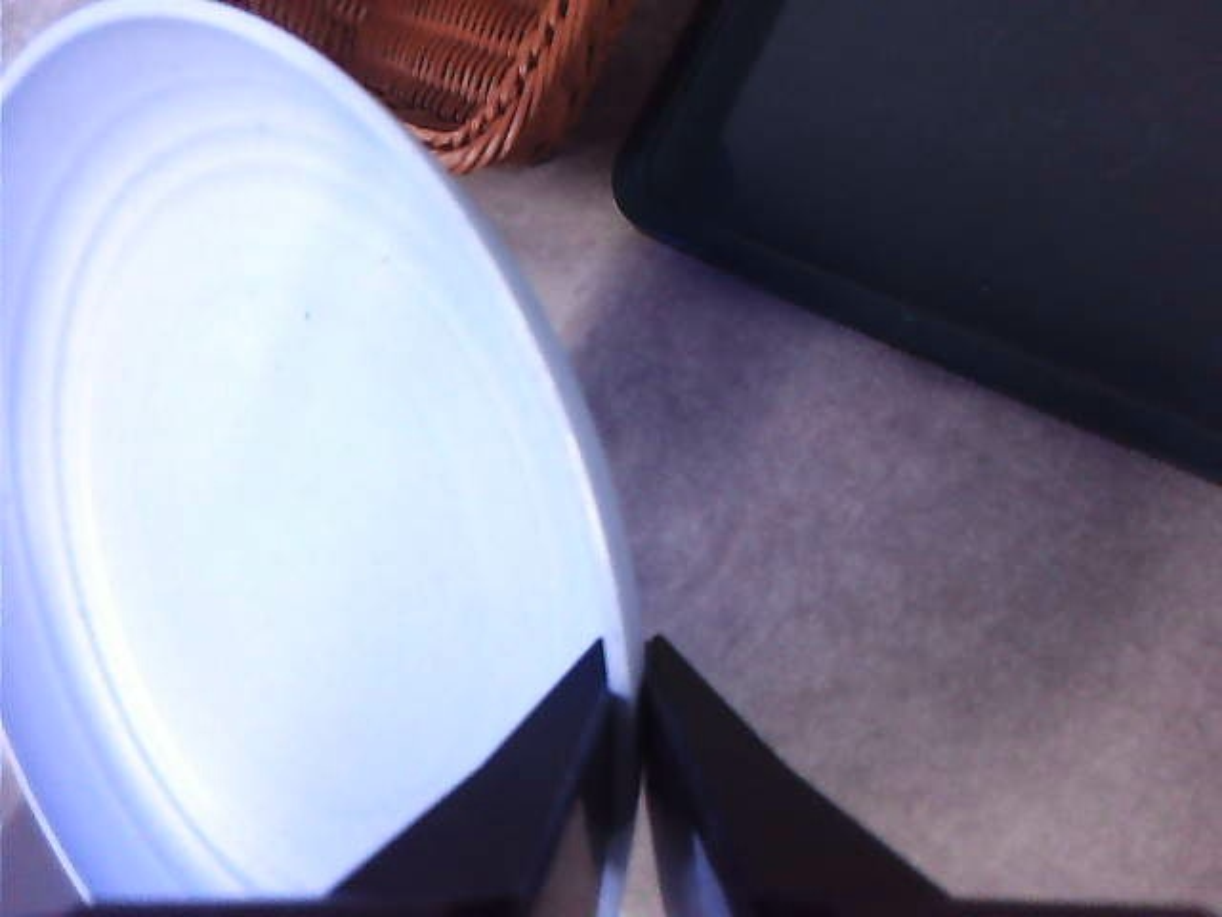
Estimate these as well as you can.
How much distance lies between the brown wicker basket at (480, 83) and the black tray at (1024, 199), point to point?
0.218 metres
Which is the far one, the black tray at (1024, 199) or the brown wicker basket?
the brown wicker basket
